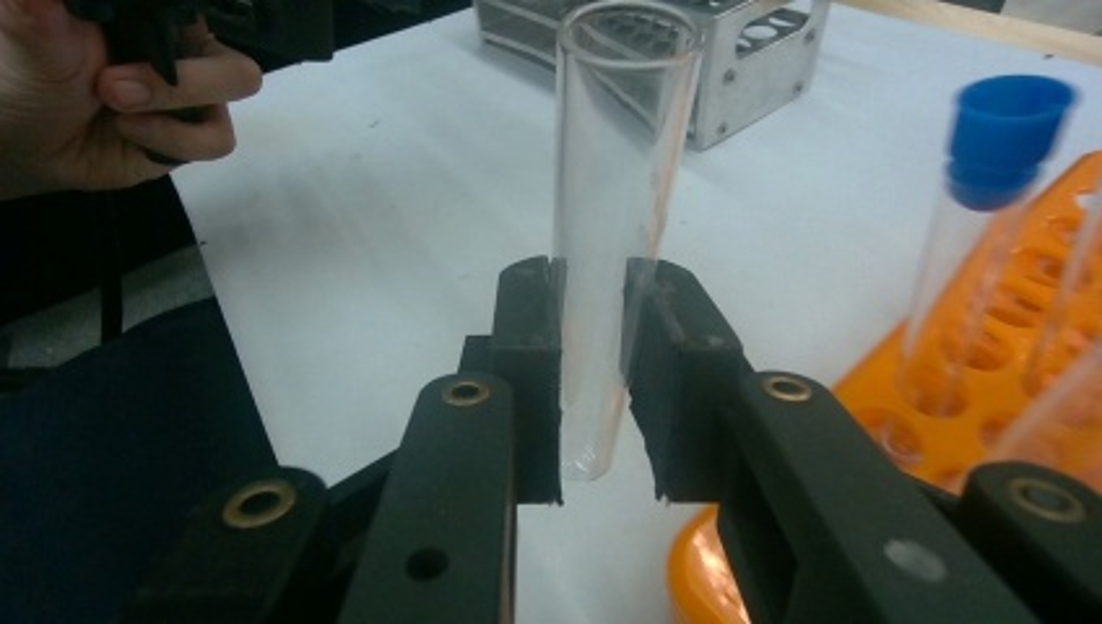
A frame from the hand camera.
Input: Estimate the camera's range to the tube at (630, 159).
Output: about 7.1 cm
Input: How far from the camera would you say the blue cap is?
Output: about 9.4 cm
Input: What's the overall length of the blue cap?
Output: about 2.3 cm
